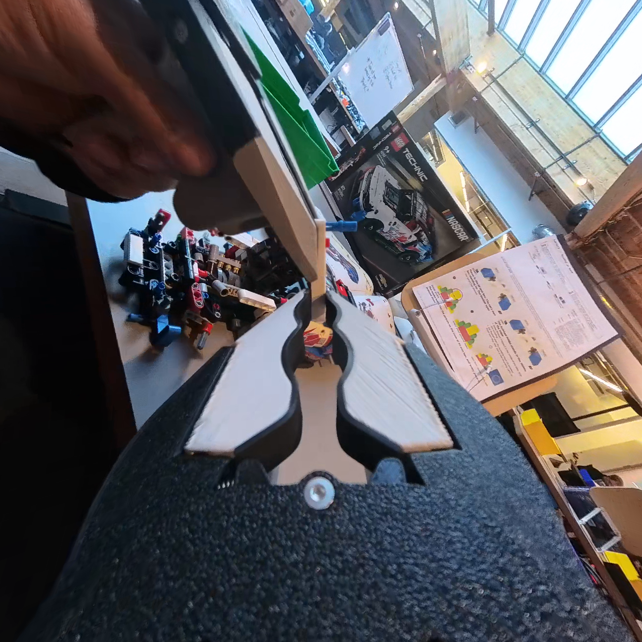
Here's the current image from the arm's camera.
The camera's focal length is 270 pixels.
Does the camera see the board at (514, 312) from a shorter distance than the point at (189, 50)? No
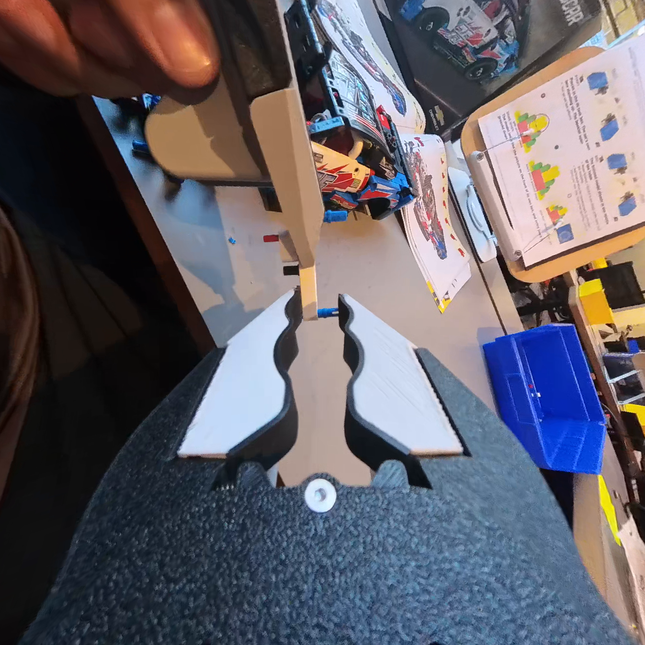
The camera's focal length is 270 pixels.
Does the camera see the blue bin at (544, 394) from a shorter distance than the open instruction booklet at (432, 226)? No
